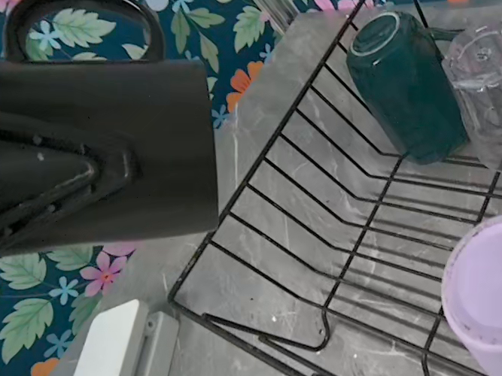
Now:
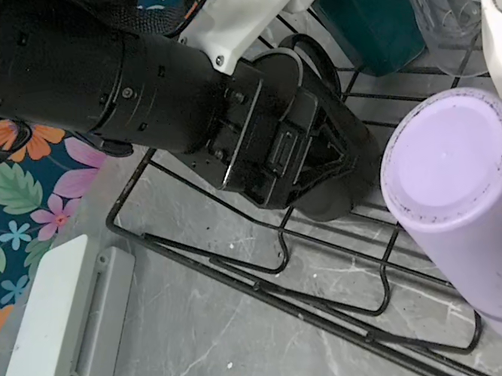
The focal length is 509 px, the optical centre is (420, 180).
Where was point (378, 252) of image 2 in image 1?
[420, 339]
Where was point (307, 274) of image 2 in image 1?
[347, 353]
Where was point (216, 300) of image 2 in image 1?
[257, 373]
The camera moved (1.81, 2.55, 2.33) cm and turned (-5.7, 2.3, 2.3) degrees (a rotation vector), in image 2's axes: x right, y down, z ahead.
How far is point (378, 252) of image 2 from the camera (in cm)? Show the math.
In image 1: (420, 339)
Lens distortion: small, but non-square pixels can throw off triangulation
Depth by eye ≈ 38.6 cm
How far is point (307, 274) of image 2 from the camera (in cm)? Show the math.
In image 1: (347, 353)
Lens distortion: small, but non-square pixels can throw off triangulation
Depth by eye ≈ 40.9 cm
